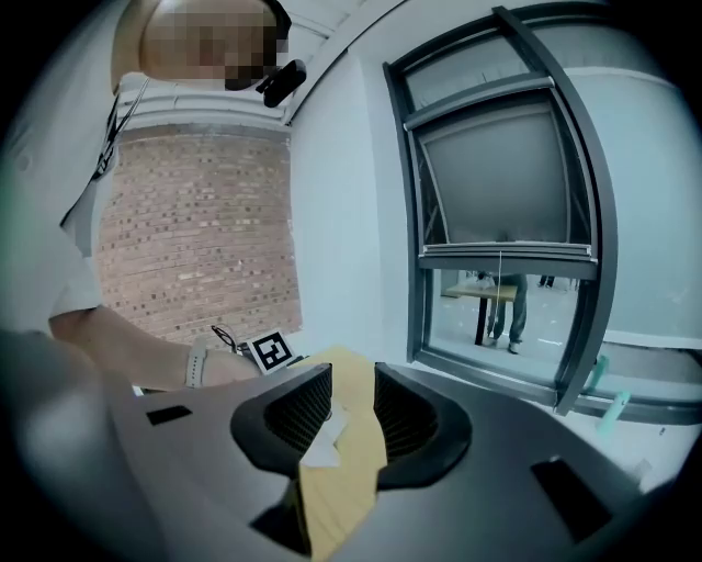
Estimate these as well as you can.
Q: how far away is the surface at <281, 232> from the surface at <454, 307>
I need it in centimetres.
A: 201.5 centimetres
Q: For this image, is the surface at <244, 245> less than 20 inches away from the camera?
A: Nope
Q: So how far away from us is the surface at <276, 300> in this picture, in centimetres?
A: 160.1 centimetres
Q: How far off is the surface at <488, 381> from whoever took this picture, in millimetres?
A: 661 millimetres
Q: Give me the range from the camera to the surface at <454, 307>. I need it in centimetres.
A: 169.9 centimetres
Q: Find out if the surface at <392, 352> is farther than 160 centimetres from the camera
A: Nope
